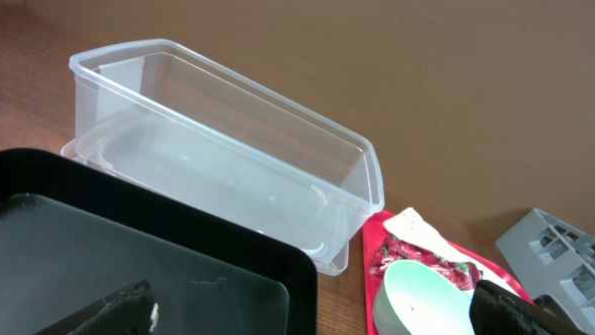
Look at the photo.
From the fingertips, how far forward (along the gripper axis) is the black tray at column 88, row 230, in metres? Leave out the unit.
0.155
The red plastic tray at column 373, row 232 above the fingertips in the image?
yes
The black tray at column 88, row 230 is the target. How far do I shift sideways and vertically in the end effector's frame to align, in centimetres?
left: 19.1 and down: 8.4
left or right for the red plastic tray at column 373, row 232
right
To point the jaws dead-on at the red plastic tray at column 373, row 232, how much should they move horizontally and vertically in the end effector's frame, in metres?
right: 0.085 and down: 0.203
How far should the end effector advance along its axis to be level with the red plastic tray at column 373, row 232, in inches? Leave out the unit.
12.8
